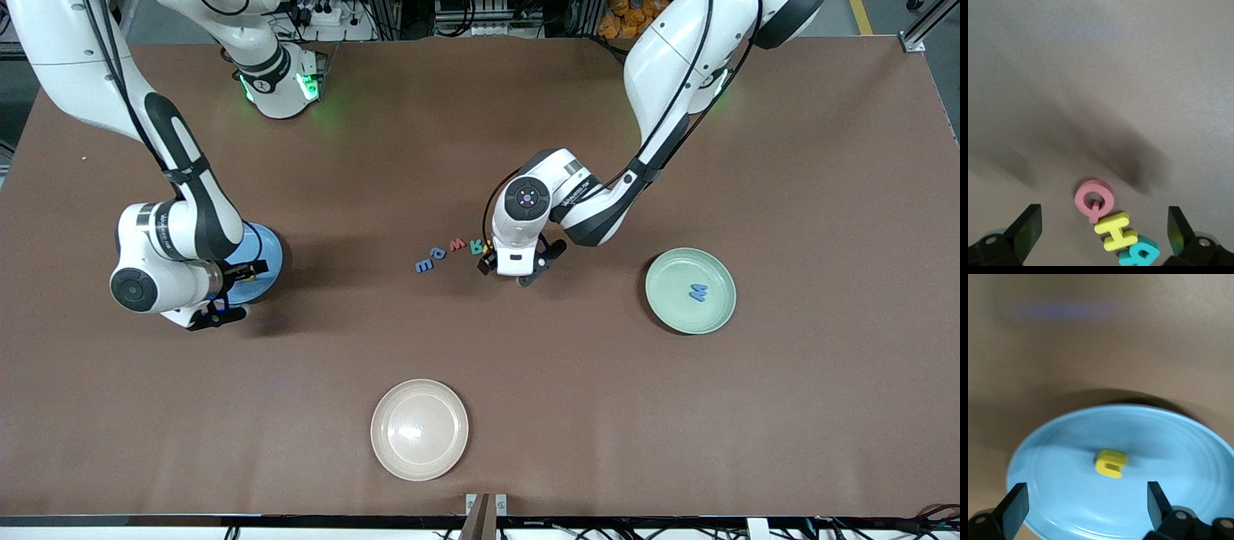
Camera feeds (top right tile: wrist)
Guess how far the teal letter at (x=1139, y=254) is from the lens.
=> 0.188m.
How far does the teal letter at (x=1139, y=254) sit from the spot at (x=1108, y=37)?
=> 0.182m.
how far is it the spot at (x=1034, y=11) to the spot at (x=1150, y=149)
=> 0.128m.
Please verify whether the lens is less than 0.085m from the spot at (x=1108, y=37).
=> No.
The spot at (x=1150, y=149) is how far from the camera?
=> 0.167m.
